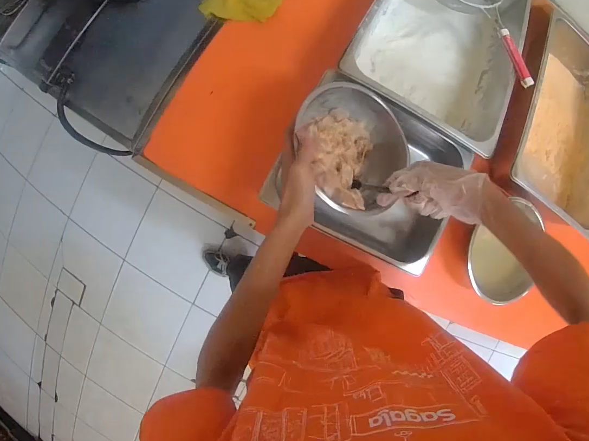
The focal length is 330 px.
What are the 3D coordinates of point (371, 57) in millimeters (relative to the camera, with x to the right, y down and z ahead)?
(165, -355, 650)

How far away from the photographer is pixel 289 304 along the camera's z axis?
53.3 centimetres

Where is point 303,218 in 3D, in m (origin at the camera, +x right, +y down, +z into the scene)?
(0.012, -0.002, 0.416)

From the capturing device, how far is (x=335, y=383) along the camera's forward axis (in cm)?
32.1

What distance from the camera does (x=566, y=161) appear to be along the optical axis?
2.182 ft

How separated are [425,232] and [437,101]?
293mm

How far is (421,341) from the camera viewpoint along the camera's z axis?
14.40 inches

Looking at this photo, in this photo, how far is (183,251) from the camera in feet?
4.793

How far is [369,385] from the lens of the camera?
29.5 centimetres

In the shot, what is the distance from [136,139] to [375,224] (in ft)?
1.730

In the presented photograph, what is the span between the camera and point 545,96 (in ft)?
2.140

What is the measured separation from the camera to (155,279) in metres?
1.477

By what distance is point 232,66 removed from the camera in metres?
0.625

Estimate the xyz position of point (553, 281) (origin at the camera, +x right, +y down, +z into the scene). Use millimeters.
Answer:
(336, 94, 338)
